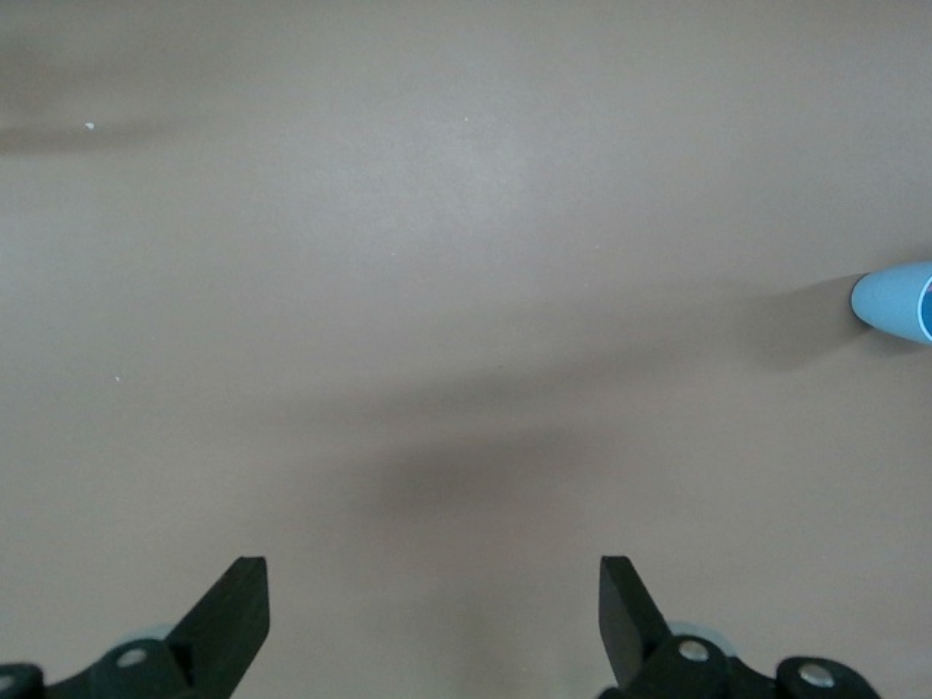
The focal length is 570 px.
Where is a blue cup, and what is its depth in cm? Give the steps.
Position in the image: (896, 302)
Opposite edges: (890, 268), (890, 334)
Apparent size = 334 - 268 = 66 px
Real size: about 6.2 cm
Distance from the camera = focal length * real size / apparent size = 570 * 6.2 / 66 = 53.5 cm
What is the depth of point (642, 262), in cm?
56.9
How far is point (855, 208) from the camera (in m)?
0.557
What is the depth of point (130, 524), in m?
0.602
